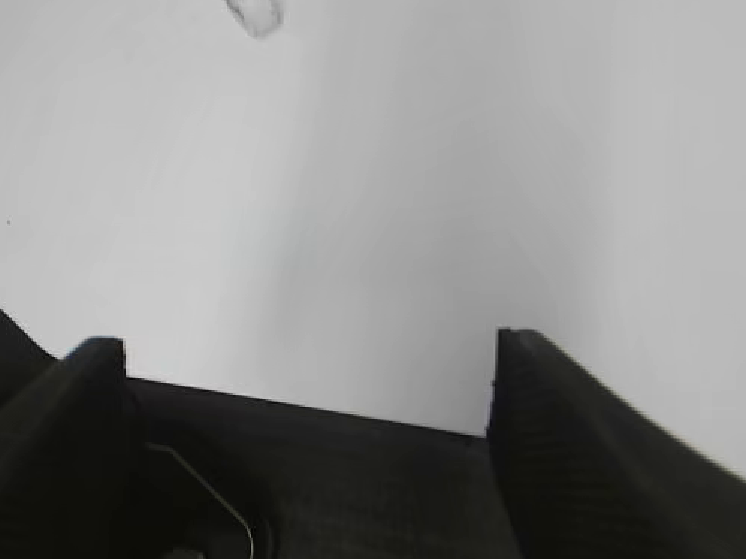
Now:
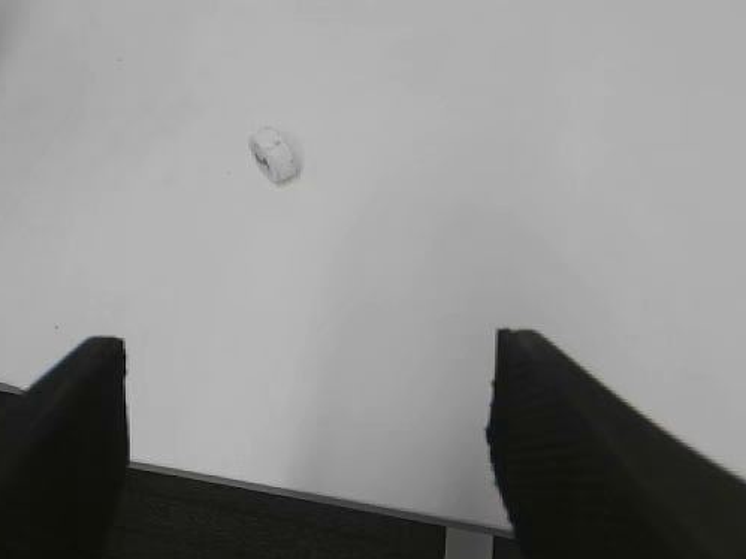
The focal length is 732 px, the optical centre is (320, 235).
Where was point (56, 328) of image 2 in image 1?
[12, 221]
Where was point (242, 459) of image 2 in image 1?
[229, 365]
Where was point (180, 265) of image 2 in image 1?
[145, 144]
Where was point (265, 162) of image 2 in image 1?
[238, 12]
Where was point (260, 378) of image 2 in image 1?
[244, 279]
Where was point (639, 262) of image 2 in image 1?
[676, 135]
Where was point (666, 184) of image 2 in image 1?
[723, 32]
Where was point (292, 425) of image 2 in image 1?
[280, 329]
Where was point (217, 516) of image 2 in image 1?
hidden
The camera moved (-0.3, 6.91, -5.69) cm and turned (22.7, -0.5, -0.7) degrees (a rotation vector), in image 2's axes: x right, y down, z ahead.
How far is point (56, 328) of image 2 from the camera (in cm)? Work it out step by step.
Match in image 1: (12, 221)
Lens distortion: small
Corrected for the turn = (12, 221) rotated by (-22.7, 0.5, 0.7) degrees = (-5, 520)
Parallax in y = 520 − 328 = 192 px
Pixels from centre = 520 − 235 = 285 px
Depth = (focal length × move down − pixels from centre × move ahead) ÷ parallax = (732 × 6.91 − 285 × (-5.69)) ÷ 192 = (5058.12 − (-1621.65)) ÷ 192 = 6679.77 ÷ 192 = 34.8 cm
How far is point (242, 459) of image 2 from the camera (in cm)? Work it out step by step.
Match in image 1: (229, 365)
Lens distortion: small
Corrected for the turn = (229, 365) rotated by (-22.7, 0.5, 0.7) degrees = (217, 704)
Parallax in y = 704 − 459 = 245 px
Pixels from centre = 704 − 235 = 469 px
Depth = (focal length × move down − pixels from centre × move ahead) ÷ parallax = (732 × 6.91 − 469 × (-5.69)) ÷ 245 = (5058.12 − (-2668.61)) ÷ 245 = 7726.73 ÷ 245 = 31.5 cm
